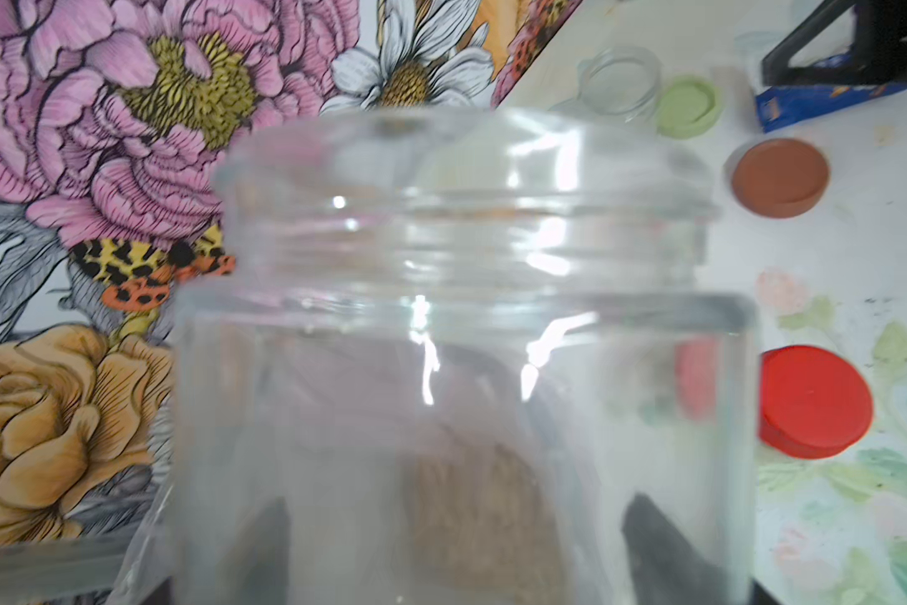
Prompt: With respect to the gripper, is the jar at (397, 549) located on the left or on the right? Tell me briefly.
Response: Left.

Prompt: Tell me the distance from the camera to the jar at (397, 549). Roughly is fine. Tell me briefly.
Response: It's about 8 cm away.

